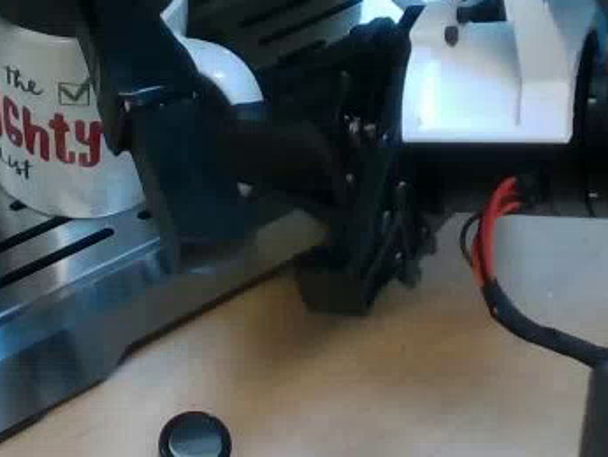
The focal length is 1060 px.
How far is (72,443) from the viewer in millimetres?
419

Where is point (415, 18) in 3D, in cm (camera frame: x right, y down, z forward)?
(3.6, -6.9, 35.2)

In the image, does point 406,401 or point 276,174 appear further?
point 406,401

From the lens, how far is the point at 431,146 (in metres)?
0.337

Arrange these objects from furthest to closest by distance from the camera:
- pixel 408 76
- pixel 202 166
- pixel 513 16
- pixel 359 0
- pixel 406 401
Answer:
pixel 359 0 > pixel 406 401 > pixel 408 76 > pixel 513 16 > pixel 202 166

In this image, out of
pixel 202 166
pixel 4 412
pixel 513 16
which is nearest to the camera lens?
pixel 202 166

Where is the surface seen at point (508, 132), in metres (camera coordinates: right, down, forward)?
(0.062, -0.029, 0.328)

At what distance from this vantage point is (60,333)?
39.2cm

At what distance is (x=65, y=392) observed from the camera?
1.360 feet

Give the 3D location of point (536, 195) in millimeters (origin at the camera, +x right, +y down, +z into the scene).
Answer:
(73, -10, 343)

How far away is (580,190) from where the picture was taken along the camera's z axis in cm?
33.5

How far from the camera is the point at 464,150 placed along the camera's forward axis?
0.337 meters

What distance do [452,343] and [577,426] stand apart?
61 millimetres

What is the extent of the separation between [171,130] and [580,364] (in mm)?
278

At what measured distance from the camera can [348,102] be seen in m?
0.342

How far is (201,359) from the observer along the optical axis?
45.4 cm

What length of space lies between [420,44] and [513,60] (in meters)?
0.029

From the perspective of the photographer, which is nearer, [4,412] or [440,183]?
[440,183]

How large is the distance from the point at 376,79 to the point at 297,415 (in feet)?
0.521

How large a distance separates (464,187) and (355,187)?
0.131 feet

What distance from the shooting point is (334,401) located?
0.452 meters

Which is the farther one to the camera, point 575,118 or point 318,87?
point 318,87

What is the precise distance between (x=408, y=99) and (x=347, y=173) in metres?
0.030
